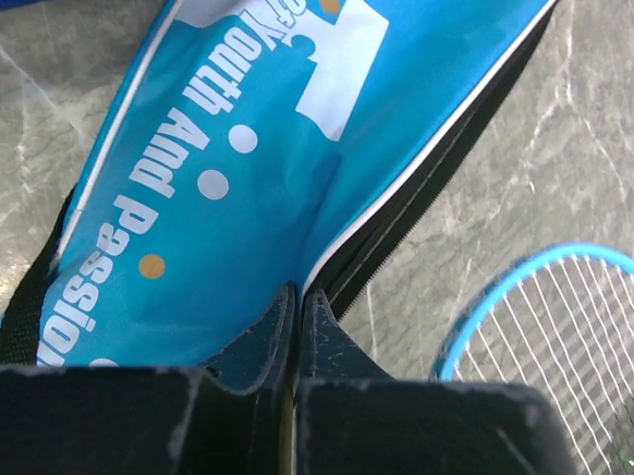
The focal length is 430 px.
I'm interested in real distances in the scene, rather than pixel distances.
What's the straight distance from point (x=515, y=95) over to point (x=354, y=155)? about 20.0 cm
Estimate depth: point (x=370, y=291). about 25.1 cm
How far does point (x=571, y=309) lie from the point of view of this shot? about 33.3 cm
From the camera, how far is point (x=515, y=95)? about 31.2 cm
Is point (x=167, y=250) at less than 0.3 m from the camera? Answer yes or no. yes
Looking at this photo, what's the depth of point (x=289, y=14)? about 19.4 cm
